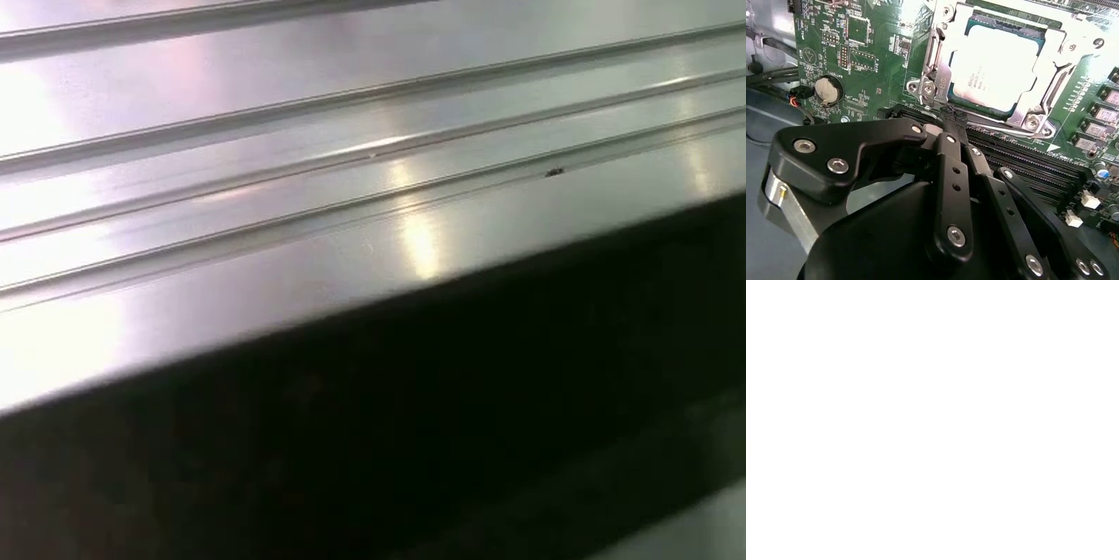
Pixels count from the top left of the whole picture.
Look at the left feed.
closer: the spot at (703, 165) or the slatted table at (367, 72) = the slatted table at (367, 72)
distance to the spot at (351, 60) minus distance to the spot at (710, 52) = -4.4 centimetres
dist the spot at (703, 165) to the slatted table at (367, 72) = 15.4 centimetres
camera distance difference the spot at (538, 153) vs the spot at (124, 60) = 3.6 centimetres
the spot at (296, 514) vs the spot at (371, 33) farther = the spot at (371, 33)
